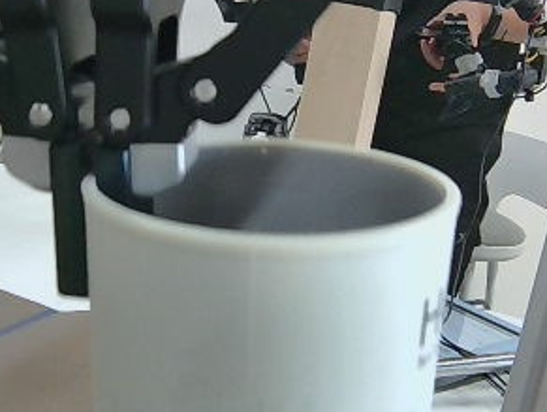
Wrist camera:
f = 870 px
Give the depth of the spot at 14,204 relative to the camera. Roughly is fine.
=> 1383 mm
Give the depth of the spot at 143,93 relative to the camera. Roughly is fine.
=> 178 mm
Give the depth of the spot at 61,228 relative to the camera. Roughly is fine.
=> 191 mm
